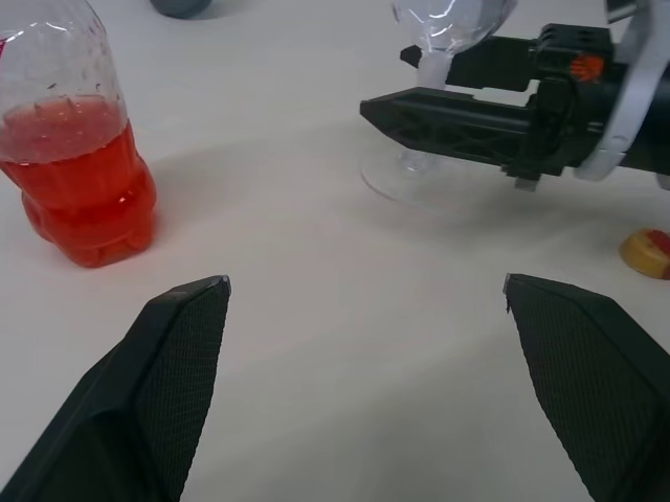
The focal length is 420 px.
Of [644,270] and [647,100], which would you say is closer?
[647,100]

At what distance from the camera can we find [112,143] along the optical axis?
0.19 metres

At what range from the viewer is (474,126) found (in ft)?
0.59

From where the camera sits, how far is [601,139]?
0.564 feet

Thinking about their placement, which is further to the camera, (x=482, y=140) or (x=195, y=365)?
(x=482, y=140)

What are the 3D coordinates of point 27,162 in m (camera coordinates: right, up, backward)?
(-0.134, 0.039, -0.178)

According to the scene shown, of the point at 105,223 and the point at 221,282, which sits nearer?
the point at 221,282

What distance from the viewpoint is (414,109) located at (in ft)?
0.61

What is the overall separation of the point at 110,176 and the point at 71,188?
0.058ft

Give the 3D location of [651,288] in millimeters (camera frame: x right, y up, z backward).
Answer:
(183, -21, -236)

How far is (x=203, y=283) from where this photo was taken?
0.09 meters

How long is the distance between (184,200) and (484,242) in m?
0.18

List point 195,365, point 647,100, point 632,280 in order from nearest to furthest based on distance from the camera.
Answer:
point 195,365, point 647,100, point 632,280

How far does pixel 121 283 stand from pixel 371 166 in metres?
0.17

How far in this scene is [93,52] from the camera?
18.0cm

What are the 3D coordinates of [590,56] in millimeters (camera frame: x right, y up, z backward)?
(107, 82, -170)

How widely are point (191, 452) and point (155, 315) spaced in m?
0.03

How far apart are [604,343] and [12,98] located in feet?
0.71

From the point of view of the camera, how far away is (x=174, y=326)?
0.231 feet

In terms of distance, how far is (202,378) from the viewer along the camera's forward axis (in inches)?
3.27

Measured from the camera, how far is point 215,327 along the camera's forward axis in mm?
93

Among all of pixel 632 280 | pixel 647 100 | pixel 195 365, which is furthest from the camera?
pixel 632 280

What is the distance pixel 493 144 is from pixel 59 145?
0.19 metres
